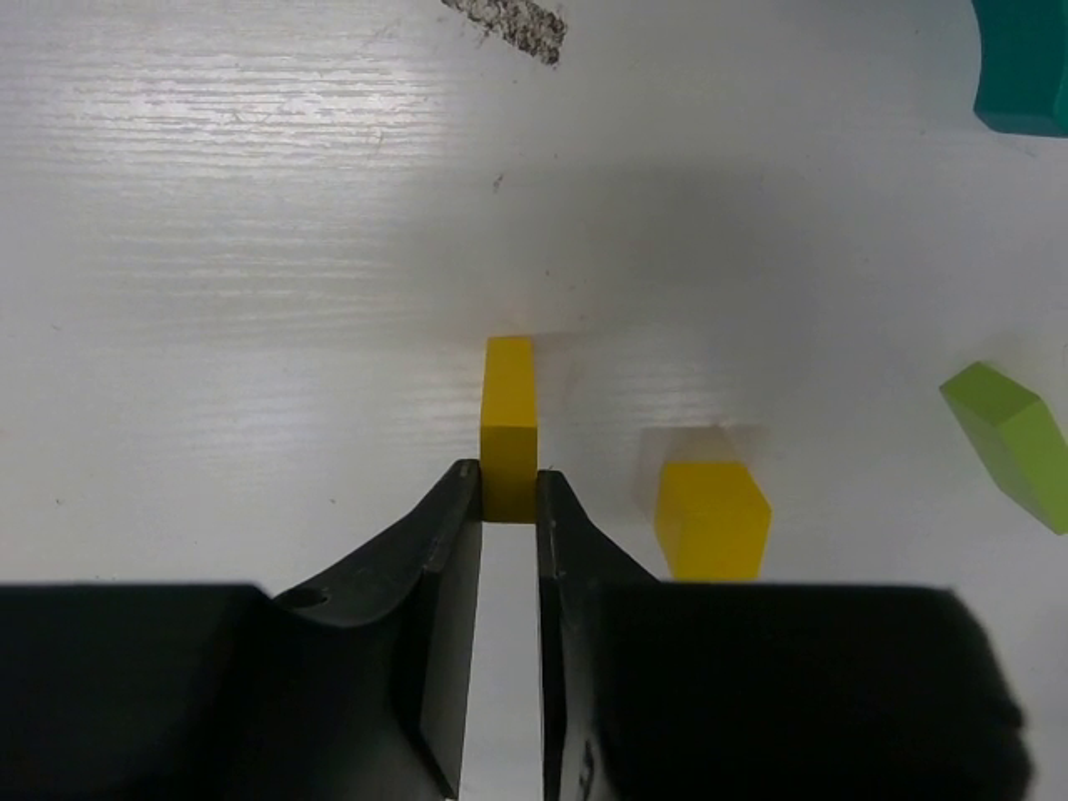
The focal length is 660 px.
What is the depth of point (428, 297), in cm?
17.0
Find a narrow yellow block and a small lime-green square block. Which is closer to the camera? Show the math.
Narrow yellow block: pixel (509, 391), depth ≈ 14.8 cm
Small lime-green square block: pixel (1010, 426), depth ≈ 17.2 cm
Comparison: 14.8 < 17.2
Answer: narrow yellow block
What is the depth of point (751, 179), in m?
0.163
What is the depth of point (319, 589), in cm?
7.8
